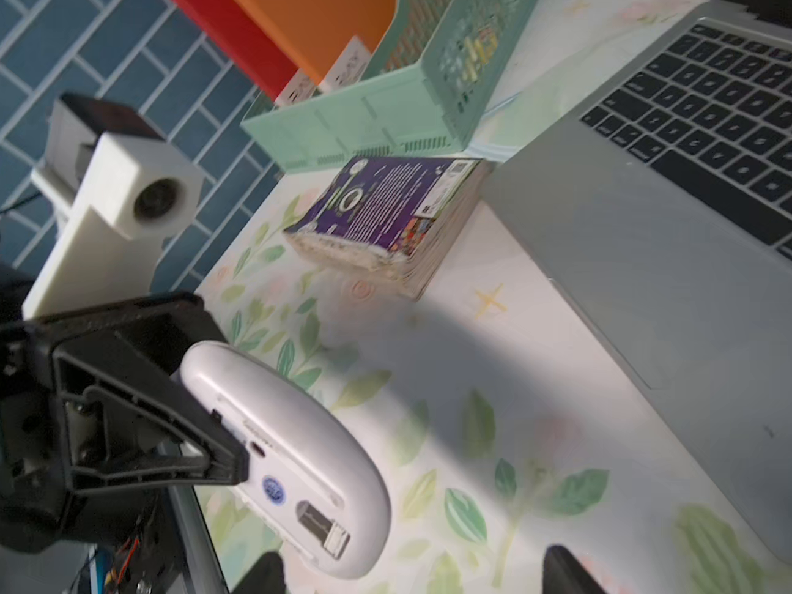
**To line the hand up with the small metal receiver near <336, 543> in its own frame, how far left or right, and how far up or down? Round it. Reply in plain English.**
Go 0.02 m left and 0.04 m down.

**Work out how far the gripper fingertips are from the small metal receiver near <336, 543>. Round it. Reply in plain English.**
That's about 0.06 m.

